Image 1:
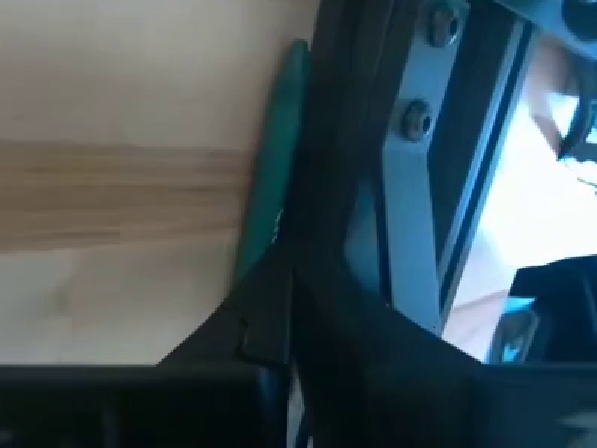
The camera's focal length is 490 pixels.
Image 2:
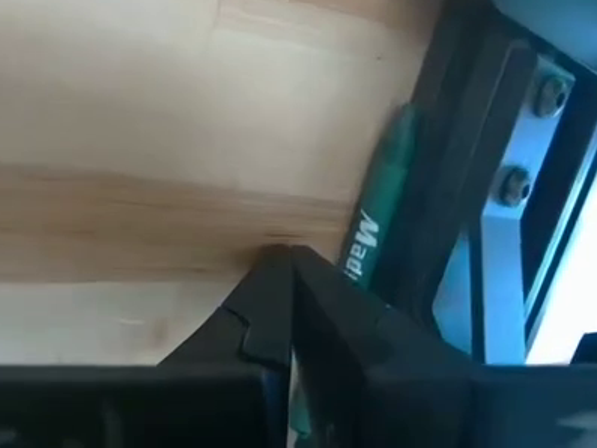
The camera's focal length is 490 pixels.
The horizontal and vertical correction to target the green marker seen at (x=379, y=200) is 2.2 centimetres to the right and 1.1 centimetres up.
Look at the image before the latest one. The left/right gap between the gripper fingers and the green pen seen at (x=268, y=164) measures 0.4 centimetres to the left.
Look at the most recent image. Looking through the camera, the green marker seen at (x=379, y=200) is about 11.5 centimetres away.
